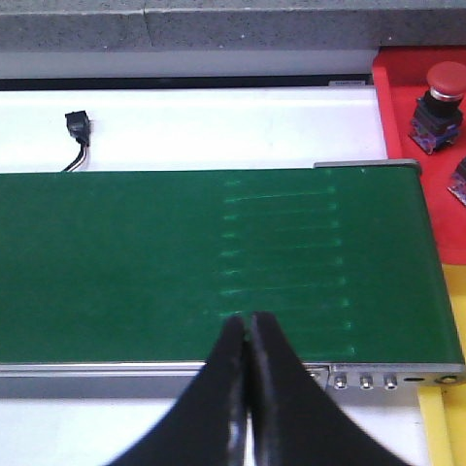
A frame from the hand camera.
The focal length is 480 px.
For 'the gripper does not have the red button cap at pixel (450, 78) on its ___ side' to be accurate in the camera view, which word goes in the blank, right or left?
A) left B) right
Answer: A
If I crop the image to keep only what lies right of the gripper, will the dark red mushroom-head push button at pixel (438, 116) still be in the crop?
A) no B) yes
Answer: B
